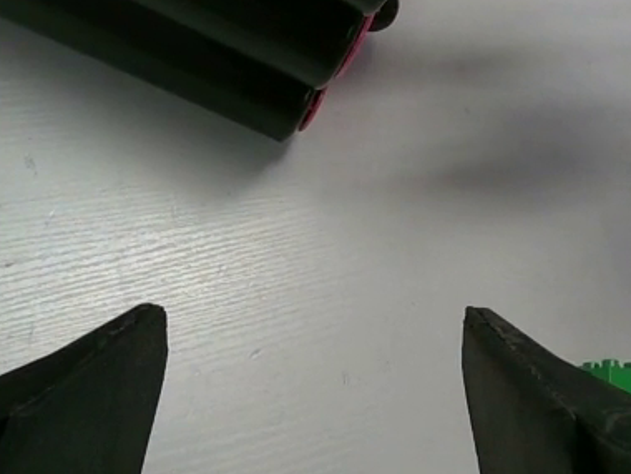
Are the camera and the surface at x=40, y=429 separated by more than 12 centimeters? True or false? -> false
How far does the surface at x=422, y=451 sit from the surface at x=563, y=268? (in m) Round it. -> 0.15 meters
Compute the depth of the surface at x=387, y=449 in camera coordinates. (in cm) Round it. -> 34 centimeters
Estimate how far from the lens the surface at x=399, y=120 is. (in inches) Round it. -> 16 inches
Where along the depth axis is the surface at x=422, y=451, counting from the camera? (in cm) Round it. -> 34 centimeters
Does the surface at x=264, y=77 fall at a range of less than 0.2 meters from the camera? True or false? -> false
